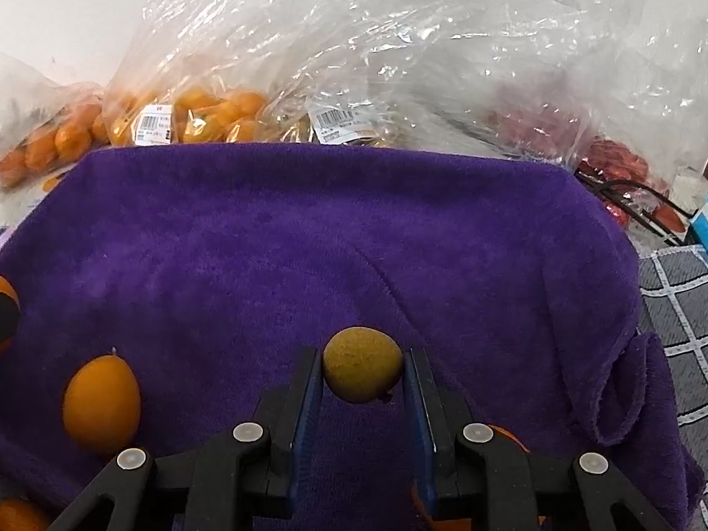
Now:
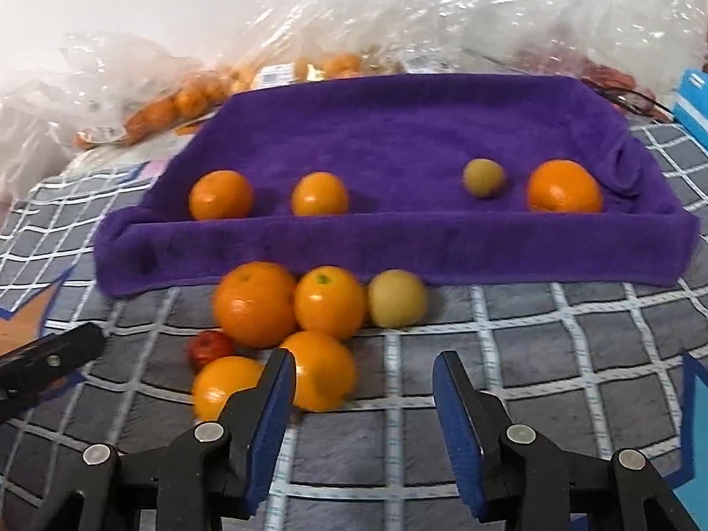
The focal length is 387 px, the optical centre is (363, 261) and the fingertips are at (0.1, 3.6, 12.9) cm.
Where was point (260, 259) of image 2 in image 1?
[19, 493]
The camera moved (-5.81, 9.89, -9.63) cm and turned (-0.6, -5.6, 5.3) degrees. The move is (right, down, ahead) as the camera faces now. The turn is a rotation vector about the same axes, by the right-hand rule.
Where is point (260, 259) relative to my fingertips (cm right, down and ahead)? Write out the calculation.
Same point in image 1: (19, 493)
Lens distortion: too large to triangulate
Depth by eye ≈ 19.2 cm
Right of the camera = (x − centre x) × depth ÷ focal length = (260 − 363) × 19.2 ÷ 387 = -5.1 cm
Down from the camera = (y − centre y) × depth ÷ focal length = (259 − 261) × 19.2 ÷ 387 = -0.1 cm
Offset = (right, down, depth) − fingertips = (-5.1, -0.1, 19.2) − (0.1, 3.6, 12.9) = (-5.2, -3.7, 6.3) cm
Would the fingertips close on that exact spot? no
